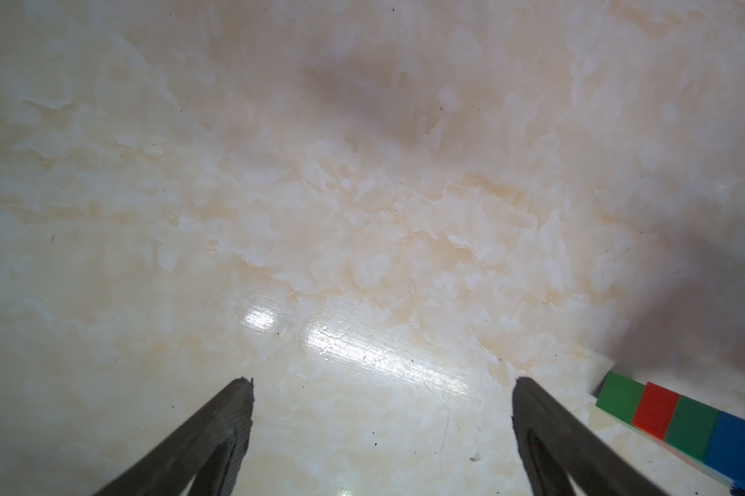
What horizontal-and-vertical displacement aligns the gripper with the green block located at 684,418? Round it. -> Right: 20 cm; down: 9 cm
